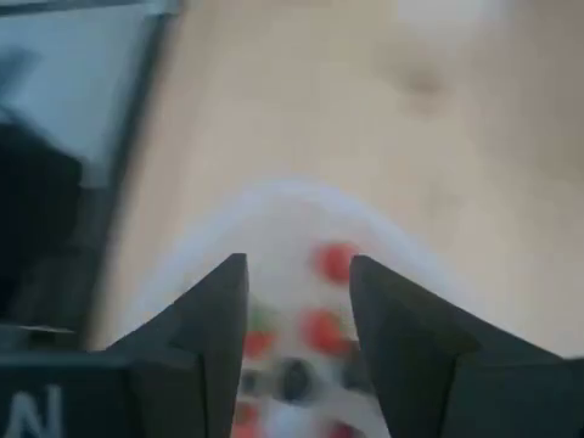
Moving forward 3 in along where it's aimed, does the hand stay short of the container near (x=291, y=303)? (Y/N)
Y.
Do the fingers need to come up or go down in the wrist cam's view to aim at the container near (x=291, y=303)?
Down.
